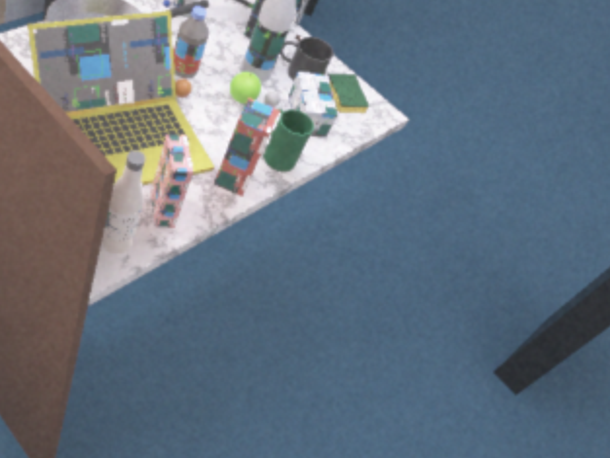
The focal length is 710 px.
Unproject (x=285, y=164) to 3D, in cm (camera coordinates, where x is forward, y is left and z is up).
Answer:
(154.0, 4.3, 13.8)

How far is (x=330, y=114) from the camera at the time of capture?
1.61 meters

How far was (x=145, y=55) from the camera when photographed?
1491mm

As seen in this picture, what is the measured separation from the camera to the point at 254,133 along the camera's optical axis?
1345mm

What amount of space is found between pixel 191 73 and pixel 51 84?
0.36m

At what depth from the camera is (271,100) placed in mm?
1648

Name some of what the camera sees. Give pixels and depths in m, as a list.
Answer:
- box (246, 147): 1.374 m

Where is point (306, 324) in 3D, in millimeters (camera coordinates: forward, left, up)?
(2472, -3, -324)

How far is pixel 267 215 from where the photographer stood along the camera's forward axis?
2.71 metres

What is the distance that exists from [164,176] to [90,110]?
0.979 feet

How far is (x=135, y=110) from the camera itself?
1.50 metres

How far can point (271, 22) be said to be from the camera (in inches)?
62.52

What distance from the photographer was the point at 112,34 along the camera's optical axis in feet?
4.70

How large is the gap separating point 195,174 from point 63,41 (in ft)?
1.24

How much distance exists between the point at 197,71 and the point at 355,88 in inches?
15.39
